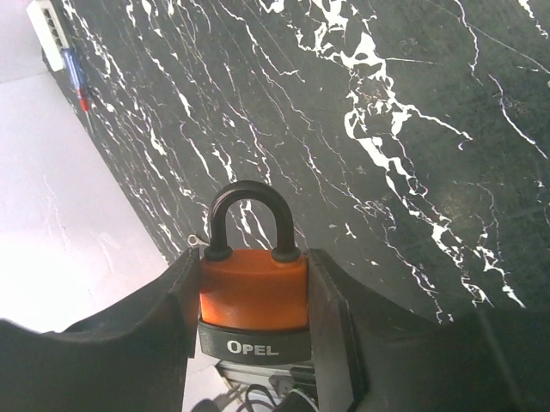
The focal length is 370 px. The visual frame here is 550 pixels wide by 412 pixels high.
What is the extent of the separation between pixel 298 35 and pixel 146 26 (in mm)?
230

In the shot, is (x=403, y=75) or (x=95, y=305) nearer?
(x=403, y=75)

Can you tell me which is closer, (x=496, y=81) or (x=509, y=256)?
(x=496, y=81)

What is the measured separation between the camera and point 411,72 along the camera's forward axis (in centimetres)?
23.3

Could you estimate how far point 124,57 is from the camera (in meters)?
0.491

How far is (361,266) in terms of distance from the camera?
0.343m

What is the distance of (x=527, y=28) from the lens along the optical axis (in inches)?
7.26

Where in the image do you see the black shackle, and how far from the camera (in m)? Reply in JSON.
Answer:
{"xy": [246, 210], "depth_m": 0.442}

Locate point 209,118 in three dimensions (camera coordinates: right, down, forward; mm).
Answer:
(-73, -97, 412)

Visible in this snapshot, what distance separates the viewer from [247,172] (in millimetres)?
406

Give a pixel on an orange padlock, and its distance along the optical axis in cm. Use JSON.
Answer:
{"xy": [253, 287], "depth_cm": 13.8}

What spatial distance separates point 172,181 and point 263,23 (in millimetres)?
313

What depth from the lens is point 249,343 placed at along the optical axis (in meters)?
0.143

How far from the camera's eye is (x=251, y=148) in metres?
0.382

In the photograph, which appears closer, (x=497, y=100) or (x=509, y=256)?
(x=497, y=100)

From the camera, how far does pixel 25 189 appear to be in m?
0.713

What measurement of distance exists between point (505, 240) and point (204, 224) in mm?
393

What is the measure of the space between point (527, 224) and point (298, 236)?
0.684ft

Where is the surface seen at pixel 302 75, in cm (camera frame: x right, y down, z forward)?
(2.1, -10.3, 29.6)
